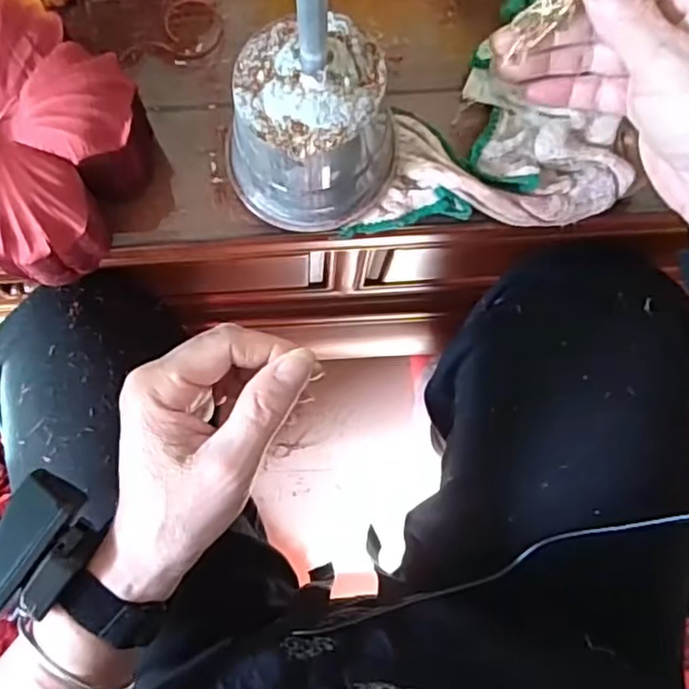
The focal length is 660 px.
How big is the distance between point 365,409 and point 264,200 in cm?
54.7

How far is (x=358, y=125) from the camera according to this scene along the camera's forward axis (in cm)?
29.8

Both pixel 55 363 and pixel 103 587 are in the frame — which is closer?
pixel 103 587

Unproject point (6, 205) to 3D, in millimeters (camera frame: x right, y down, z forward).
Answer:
(-160, -64, 296)

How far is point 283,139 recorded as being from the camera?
0.298 meters

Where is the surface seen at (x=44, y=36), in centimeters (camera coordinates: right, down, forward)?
(-14.6, -14.7, 31.3)

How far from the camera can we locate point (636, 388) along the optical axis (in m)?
0.393

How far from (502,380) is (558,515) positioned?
0.087 meters

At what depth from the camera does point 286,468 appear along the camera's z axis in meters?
0.845

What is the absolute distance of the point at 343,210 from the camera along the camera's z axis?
351mm

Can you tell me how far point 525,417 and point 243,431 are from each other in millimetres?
209

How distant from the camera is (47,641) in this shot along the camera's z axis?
27.3 cm

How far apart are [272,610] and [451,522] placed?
13.4cm

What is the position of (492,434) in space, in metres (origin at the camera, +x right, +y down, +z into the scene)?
(0.089, 0.059, 0.430)

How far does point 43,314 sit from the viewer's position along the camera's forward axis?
38.6cm

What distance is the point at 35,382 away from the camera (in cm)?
37.0

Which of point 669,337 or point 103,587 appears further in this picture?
point 669,337

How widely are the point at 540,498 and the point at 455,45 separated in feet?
0.873

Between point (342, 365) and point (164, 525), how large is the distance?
1.967 ft

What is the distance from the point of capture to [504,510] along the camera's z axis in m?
0.419

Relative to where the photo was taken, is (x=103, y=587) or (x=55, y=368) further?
(x=55, y=368)
